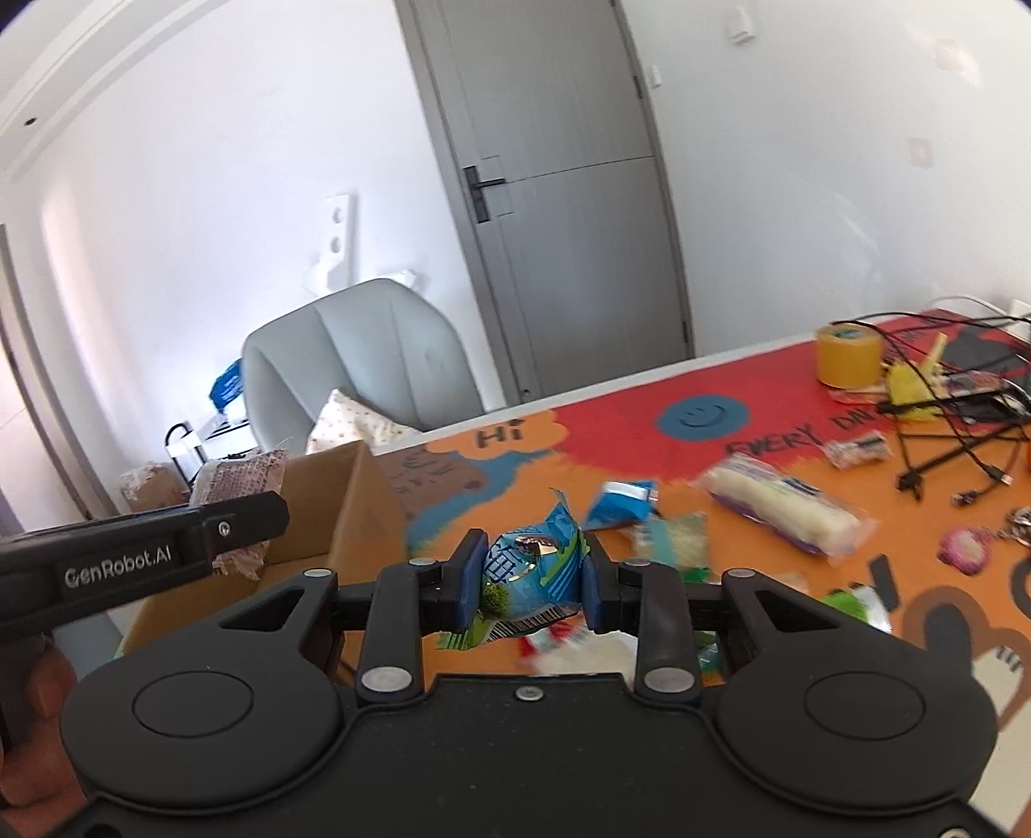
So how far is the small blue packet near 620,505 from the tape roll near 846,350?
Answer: 11.9 inches.
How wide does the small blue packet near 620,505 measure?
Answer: 1.3 inches.
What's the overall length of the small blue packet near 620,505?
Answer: 1.9 inches.
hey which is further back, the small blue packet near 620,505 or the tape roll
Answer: The tape roll.
